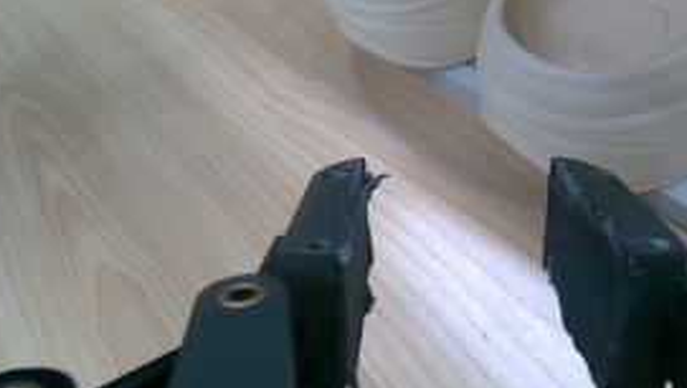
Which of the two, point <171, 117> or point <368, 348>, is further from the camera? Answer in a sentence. From the camera's viewpoint, the farther of point <171, 117> and point <368, 348> is point <171, 117>.
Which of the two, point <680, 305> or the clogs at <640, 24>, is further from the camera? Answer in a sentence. From the camera's viewpoint, the farther of point <680, 305> and the clogs at <640, 24> is the clogs at <640, 24>.
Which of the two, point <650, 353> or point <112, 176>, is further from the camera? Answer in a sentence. From the camera's viewpoint, the farther of point <650, 353> and point <112, 176> is point <112, 176>.
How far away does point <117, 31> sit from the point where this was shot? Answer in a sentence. Measured from the camera, point <117, 31> is 14.1 inches away.
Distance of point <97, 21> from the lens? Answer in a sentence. The distance between the lens and point <97, 21> is 14.7 inches.
